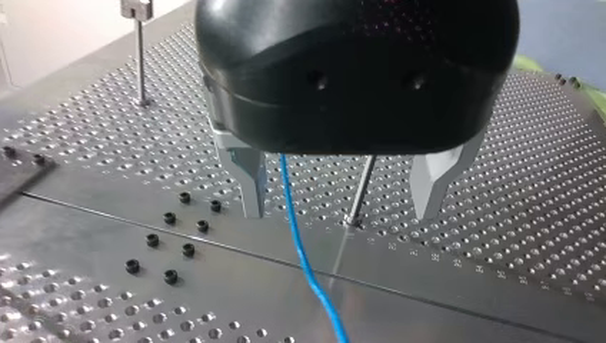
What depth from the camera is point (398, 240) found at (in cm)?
41.1

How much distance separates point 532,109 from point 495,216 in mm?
359

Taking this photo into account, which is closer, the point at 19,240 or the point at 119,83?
the point at 19,240

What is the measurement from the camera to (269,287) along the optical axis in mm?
339

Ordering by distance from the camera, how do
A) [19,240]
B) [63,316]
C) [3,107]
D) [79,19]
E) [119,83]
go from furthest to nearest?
1. [79,19]
2. [119,83]
3. [3,107]
4. [19,240]
5. [63,316]

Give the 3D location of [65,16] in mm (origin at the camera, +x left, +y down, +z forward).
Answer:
(845, -575, 1524)

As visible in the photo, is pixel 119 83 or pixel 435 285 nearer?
pixel 435 285

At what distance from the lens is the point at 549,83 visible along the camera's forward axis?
86.5cm

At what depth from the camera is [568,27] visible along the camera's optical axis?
3.566 ft

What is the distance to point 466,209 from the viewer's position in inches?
18.53

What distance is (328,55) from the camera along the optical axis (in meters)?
0.07

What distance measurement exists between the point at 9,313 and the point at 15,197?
0.407 ft

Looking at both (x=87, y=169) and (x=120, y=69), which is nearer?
(x=87, y=169)

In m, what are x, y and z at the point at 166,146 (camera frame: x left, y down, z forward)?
(0.151, -0.037, 0.468)

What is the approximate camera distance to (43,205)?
36.9 cm

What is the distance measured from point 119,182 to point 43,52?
153.4cm

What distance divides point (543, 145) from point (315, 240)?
42.3 cm

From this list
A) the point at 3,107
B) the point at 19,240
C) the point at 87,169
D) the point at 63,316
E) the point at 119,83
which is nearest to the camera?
the point at 63,316

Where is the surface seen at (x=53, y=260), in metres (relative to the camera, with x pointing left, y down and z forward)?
(0.188, 0.060, 0.325)

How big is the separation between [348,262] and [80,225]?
0.738 feet

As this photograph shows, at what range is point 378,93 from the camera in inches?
3.16

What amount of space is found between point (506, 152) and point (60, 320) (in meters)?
0.55

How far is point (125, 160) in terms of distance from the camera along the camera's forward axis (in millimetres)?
437
